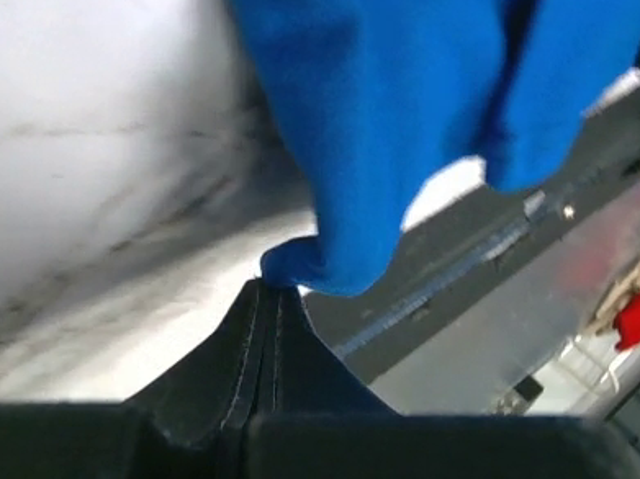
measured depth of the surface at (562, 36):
163 mm
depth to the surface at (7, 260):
115 mm
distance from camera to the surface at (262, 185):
154 mm
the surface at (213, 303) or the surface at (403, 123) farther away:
The surface at (213, 303)
